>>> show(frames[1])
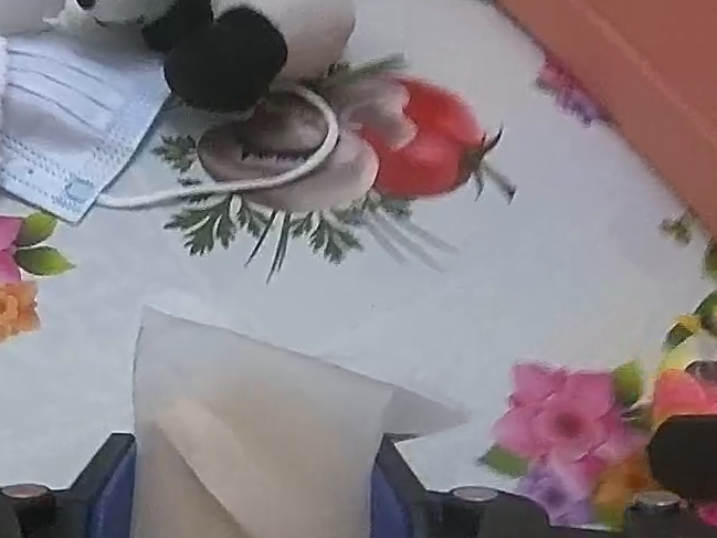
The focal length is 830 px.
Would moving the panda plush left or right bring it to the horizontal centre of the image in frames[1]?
Right
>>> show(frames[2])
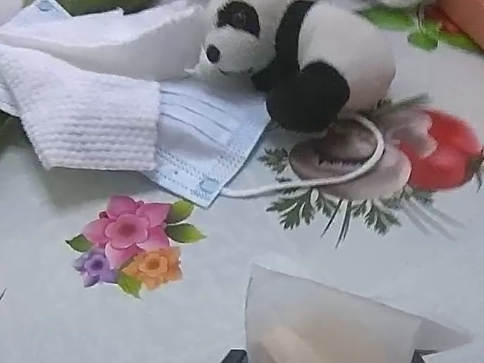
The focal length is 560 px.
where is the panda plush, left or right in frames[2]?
Right
